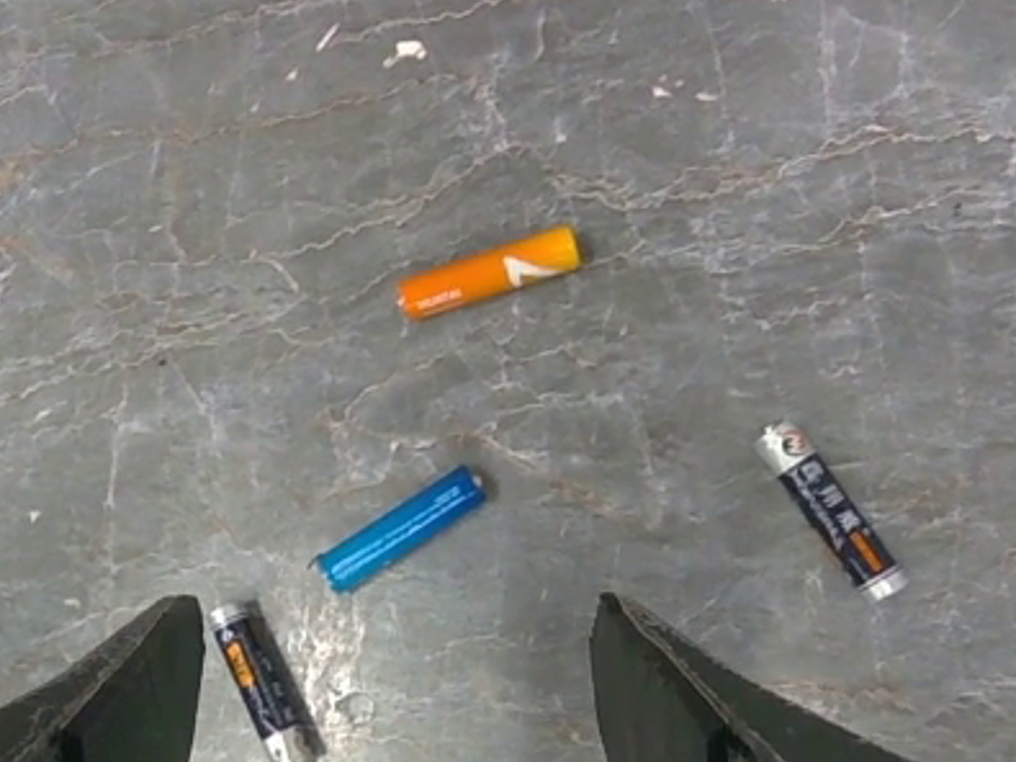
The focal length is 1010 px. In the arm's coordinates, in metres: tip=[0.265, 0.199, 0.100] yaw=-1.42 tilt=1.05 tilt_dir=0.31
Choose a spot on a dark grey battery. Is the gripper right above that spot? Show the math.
Dark grey battery: at (237, 626)
Going straight down, the gripper lands at: (496, 630)
Gap right in the picture ≈ -0.061 m
Gap up in the picture ≈ 0.001 m
Picture right, in the arm's axes = (cos(yaw), sin(yaw)) = (cos(-1.42), sin(-1.42)) = (0.150, -0.989)
Picture up, in the arm's axes = (-sin(yaw), cos(yaw)) = (0.989, 0.150)
Move = gap right * picture right + gap up * picture up = -0.061 * (0.150, -0.989) + 0.001 * (0.989, 0.150) = (-0.008, 0.060) m
Goal = tip + move = (0.265, 0.199) + (-0.008, 0.060) = (0.257, 0.259) m
Distance to move = sqrt((-0.008)^2 + 0.060^2) = 0.061 m
Lined up (within 0.02 m)? 0.061 >= 0.02, so no
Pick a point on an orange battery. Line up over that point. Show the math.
Orange battery: at (471, 279)
Going straight down, the gripper lands at: (496, 630)
Gap right in the picture ≈ -0.002 m
Gap up in the picture ≈ 0.081 m
Picture right, in the arm's axes = (cos(yaw), sin(yaw)) = (cos(-1.42), sin(-1.42)) = (0.150, -0.989)
Picture up, in the arm's axes = (-sin(yaw), cos(yaw)) = (0.989, 0.150)
Move = gap right * picture right + gap up * picture up = -0.002 * (0.150, -0.989) + 0.081 * (0.989, 0.150) = (0.080, 0.014) m
Goal = tip + move = (0.265, 0.199) + (0.080, 0.014) = (0.345, 0.213) m
Distance to move = sqrt(0.080^2 + 0.014^2) = 0.081 m
Lined up before moving (within 0.02 m)? 0.081 >= 0.02, so no
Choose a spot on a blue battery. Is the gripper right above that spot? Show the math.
Blue battery: at (453, 495)
Going straight down, the gripper lands at: (496, 630)
Gap right in the picture ≈ -0.007 m
Gap up in the picture ≈ 0.030 m
Picture right, in the arm's axes = (cos(yaw), sin(yaw)) = (cos(-1.42), sin(-1.42)) = (0.150, -0.989)
Picture up, in the arm's axes = (-sin(yaw), cos(yaw)) = (0.989, 0.150)
Move = gap right * picture right + gap up * picture up = -0.007 * (0.150, -0.989) + 0.030 * (0.989, 0.150) = (0.029, 0.011) m
Goal = tip + move = (0.265, 0.199) + (0.029, 0.011) = (0.294, 0.210) m
Distance to move = sqrt(0.029^2 + 0.011^2) = 0.031 m
Lined up (within 0.02 m)? 0.031 >= 0.02, so no
